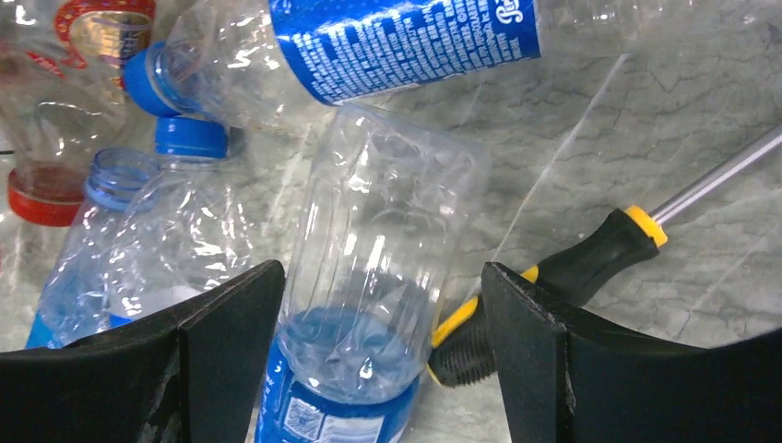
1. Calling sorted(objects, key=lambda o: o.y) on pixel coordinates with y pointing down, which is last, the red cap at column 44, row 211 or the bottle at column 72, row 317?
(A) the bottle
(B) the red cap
A
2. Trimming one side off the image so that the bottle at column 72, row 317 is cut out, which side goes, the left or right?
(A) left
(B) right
A
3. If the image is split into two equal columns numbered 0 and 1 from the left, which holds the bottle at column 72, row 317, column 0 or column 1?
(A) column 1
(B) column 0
B
